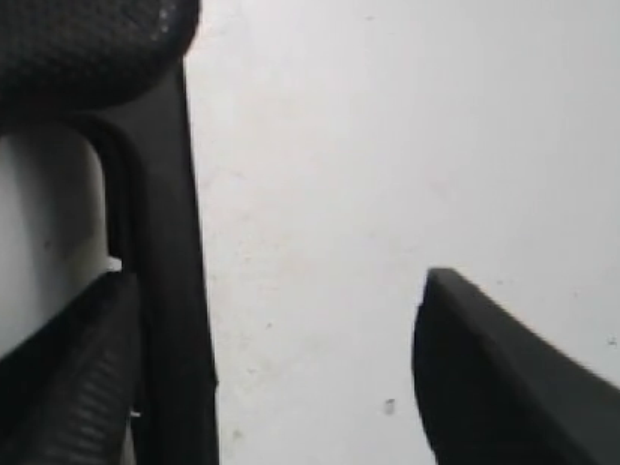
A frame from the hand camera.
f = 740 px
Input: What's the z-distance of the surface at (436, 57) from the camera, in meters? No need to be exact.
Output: 0.20 m
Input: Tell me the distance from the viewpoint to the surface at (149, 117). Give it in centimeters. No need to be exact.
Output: 12 cm
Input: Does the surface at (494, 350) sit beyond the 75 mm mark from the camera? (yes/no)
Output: yes
